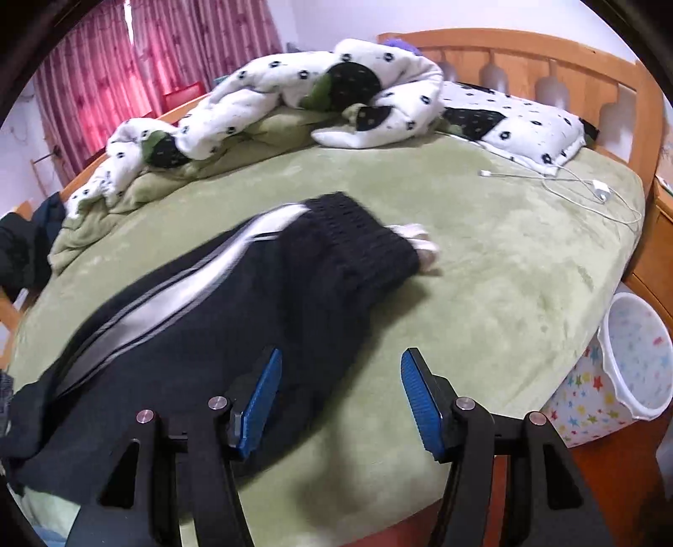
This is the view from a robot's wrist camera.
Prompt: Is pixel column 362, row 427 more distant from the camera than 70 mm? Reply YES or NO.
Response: YES

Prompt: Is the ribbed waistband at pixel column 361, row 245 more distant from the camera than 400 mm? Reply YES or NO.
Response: NO

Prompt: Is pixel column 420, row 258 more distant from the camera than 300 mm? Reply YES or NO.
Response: NO

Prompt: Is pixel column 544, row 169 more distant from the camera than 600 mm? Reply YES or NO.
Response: NO

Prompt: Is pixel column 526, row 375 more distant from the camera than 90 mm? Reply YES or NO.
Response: YES

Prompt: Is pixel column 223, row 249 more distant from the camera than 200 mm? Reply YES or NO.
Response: YES

